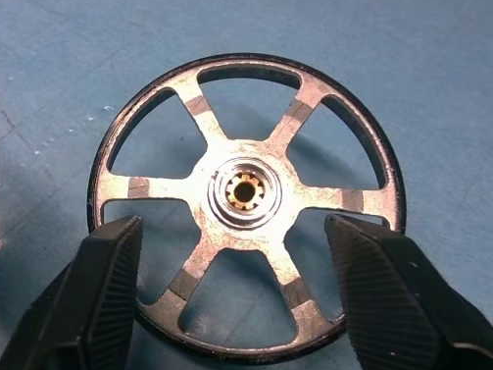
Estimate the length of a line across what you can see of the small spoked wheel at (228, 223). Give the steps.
True size ~ 8.2 cm
Edge pixels: (162, 335), (319, 72)
Size in the image = sqrt((319 - 162)**2 + (335 - 72)**2) = 306 px
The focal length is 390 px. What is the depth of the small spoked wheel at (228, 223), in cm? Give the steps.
Distance from the camera = focal length * true size / size in the image = 390 * 8.2 / 306 = 10.5 cm
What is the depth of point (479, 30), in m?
0.186
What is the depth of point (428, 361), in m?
0.061
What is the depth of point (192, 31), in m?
0.179
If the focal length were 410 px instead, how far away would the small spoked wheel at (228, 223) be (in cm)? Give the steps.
Distance from the camera = focal length * true size / size in the image = 410 * 8.2 / 306 = 11.0 cm
